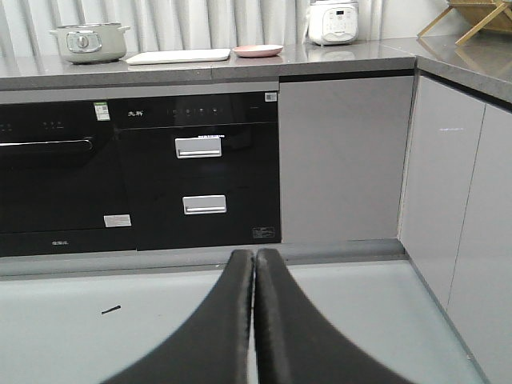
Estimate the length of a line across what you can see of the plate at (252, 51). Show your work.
Physical size ≈ 17.6 cm
Edges: (234, 51), (280, 51)
Size in pixels = 280 − 234 = 46 px
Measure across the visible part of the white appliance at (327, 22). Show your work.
Physical size ≈ 20.4 cm
Edges: (310, 22), (358, 22)
Size in pixels = 358 − 310 = 48 px
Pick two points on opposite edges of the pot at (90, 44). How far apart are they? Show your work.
Physical size ≈ 13.5 cm
Edges: (89, 24), (91, 62)
Size in pixels = √((91 − 89)² + (62 − 24)²) = 38 px
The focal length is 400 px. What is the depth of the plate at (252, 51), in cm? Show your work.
Distance from the camera = focal length × physical size ÷ size in pixels = 400 × 17.6 ÷ 46 = 153.0 cm
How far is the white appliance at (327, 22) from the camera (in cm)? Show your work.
Distance from the camera = focal length × physical size ÷ size in pixels = 400 × 20.4 ÷ 48 = 170.0 cm
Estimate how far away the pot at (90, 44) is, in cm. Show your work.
Distance from the camera = focal length × physical size ÷ size in pixels = 400 × 13.5 ÷ 38 = 142.1 cm
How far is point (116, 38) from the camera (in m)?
1.537
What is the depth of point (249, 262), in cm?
10.6
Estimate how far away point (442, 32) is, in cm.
186.9
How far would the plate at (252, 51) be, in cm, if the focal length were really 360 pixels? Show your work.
Distance from the camera = focal length × physical size ÷ size in pixels = 360 × 17.6 ÷ 46 = 137.7 cm
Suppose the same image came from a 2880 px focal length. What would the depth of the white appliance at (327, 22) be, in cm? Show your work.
Distance from the camera = focal length × physical size ÷ size in pixels = 2880 × 20.4 ÷ 48 = 1224.0 cm
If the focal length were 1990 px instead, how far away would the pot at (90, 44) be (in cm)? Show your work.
Distance from the camera = focal length × physical size ÷ size in pixels = 1990 × 13.5 ÷ 38 = 707.0 cm
